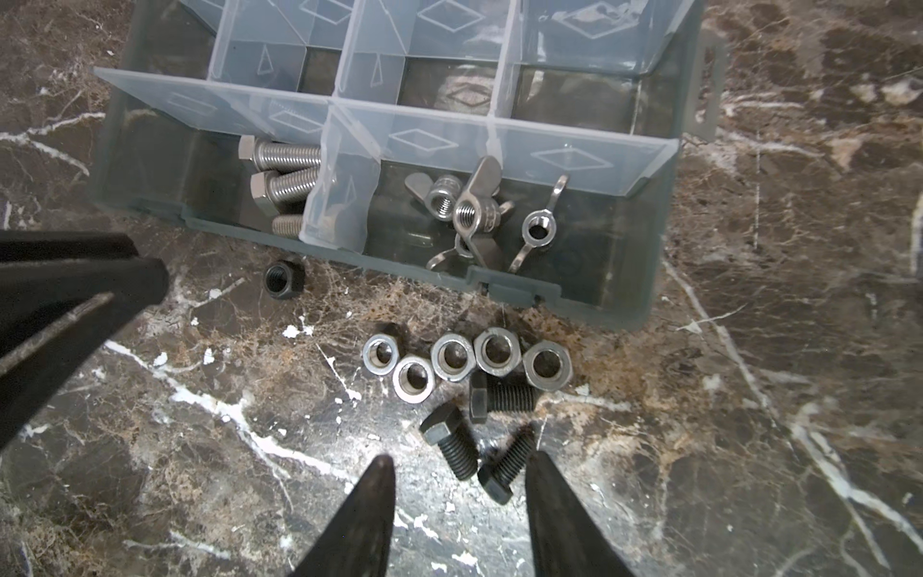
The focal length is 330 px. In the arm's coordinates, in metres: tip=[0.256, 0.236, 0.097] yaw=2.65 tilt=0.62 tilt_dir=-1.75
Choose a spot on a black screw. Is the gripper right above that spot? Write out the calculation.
Black screw: at (443, 431)
Going straight down, the gripper lands at: (487, 412)
Error right in the picture ≈ -0.021 m
Error up in the picture ≈ -0.010 m
Picture right, in the arm's axes = (cos(yaw), sin(yaw)) = (cos(2.65), sin(2.65)) = (-0.882, 0.472)
Picture up, in the arm's axes = (-sin(yaw), cos(yaw)) = (-0.472, -0.882)
Move = error right × picture right + error up × picture up = -0.021 × (-0.882, 0.472) + (-0.010) × (-0.472, -0.882) = (0.023, -0.001) m
Goal = tip + move = (0.256, 0.236) + (0.023, -0.001) = (0.279, 0.235) m
Distance to move = √(0.023² + (-0.001)²) = 0.023 m
Lined up (within 0.02 m)? 0.023 ≥ 0.02, so no
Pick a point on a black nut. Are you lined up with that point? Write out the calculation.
Black nut: at (283, 277)
Going straight down, the gripper lands at: (487, 412)
Error right in the picture ≈ -0.132 m
Error up in the picture ≈ 0.068 m
Picture right, in the arm's axes = (cos(yaw), sin(yaw)) = (cos(2.65), sin(2.65)) = (-0.882, 0.472)
Picture up, in the arm's axes = (-sin(yaw), cos(yaw)) = (-0.472, -0.882)
Move = error right × picture right + error up × picture up = -0.132 × (-0.882, 0.472) + 0.068 × (-0.472, -0.882) = (0.084, -0.122) m
Goal = tip + move = (0.256, 0.236) + (0.084, -0.122) = (0.340, 0.114) m
Distance to move = √(0.084² + (-0.122)²) = 0.148 m
Lined up (within 0.02 m)? 0.148 ≥ 0.02, so no
